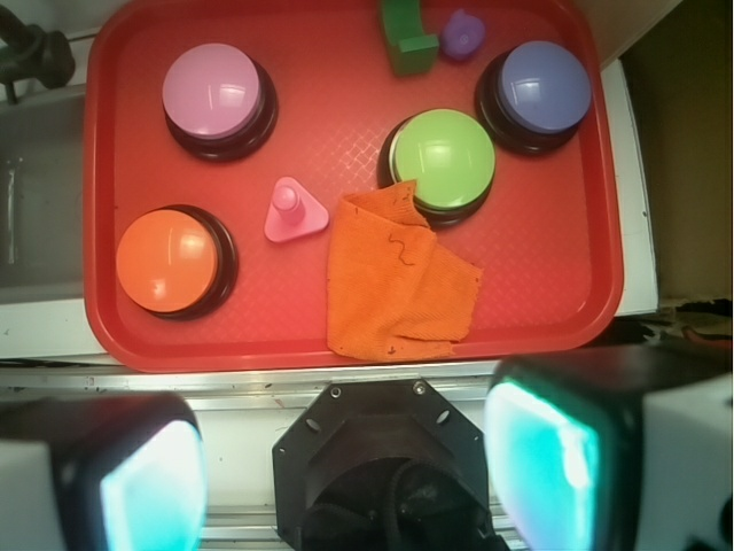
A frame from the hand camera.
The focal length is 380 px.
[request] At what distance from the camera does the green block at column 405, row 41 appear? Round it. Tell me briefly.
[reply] It's 28 cm away.
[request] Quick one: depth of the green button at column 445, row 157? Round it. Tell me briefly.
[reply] The depth is 26 cm.
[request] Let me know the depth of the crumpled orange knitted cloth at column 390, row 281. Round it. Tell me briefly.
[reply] Close to 27 cm.
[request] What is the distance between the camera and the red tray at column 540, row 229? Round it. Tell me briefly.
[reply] About 30 cm from the camera.
